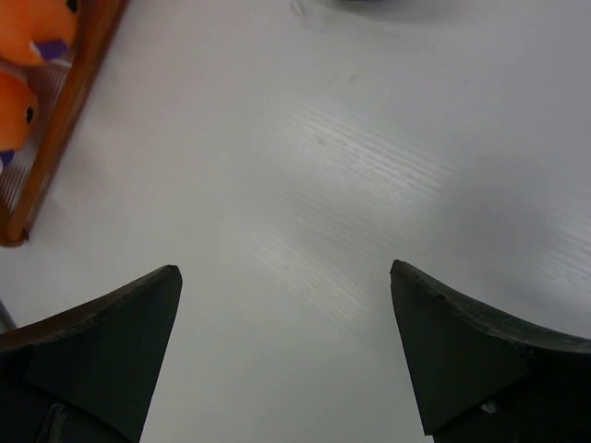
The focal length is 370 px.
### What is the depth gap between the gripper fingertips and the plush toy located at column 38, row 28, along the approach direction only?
Around 304 mm forward.

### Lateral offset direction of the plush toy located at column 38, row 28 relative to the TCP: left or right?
Left for the plush toy located at column 38, row 28.

